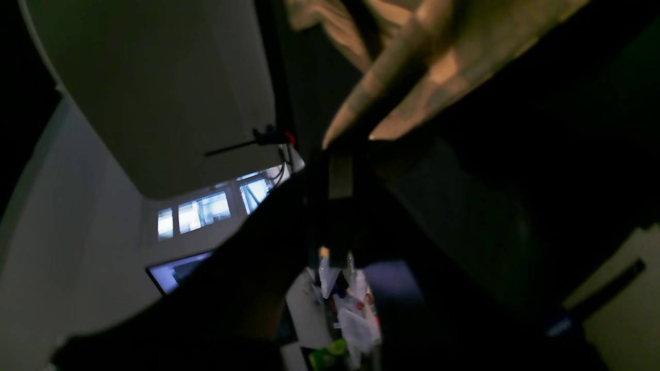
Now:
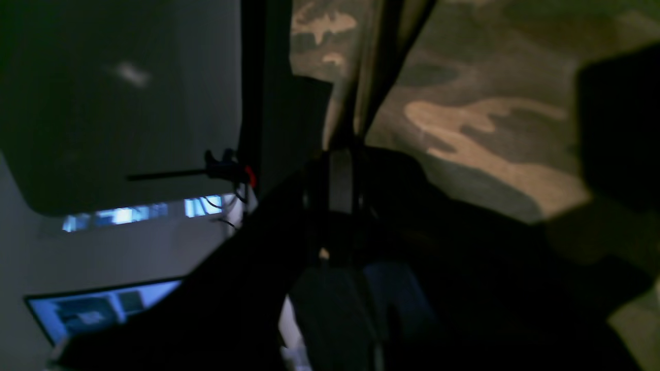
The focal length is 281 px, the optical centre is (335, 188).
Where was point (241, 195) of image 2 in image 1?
[286, 157]
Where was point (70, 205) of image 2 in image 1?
[168, 188]
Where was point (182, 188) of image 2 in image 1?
[241, 163]
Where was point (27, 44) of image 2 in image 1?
[125, 72]
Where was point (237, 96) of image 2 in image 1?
[267, 78]
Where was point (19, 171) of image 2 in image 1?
[133, 167]
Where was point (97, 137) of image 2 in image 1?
[177, 132]
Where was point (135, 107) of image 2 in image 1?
[199, 103]
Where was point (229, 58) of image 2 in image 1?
[256, 50]
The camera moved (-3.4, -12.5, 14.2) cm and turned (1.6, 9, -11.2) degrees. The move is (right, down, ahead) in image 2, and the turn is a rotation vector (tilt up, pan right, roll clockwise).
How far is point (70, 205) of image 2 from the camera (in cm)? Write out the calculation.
Match in image 1: (168, 188)
Lens distortion: small
Without the rotation = (168, 188) rotated by (-1.6, -9, 11.2) degrees = (105, 155)
Shift in y = 155 - 205 = -50 px
Pixels from centre = 155 - 188 = -33 px
Depth = (focal length · move down - pixels from centre · move ahead) / shift = (281 · (-12.5) - (-33) · 14.2) / (-50) = (-3512.5 - (-468.6)) / (-50) = -3043.9 / (-50) = 60.9 cm
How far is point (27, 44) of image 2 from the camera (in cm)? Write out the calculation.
Match in image 1: (125, 72)
Lens distortion: too large to triangulate
Depth by eye ≈ 43.2 cm
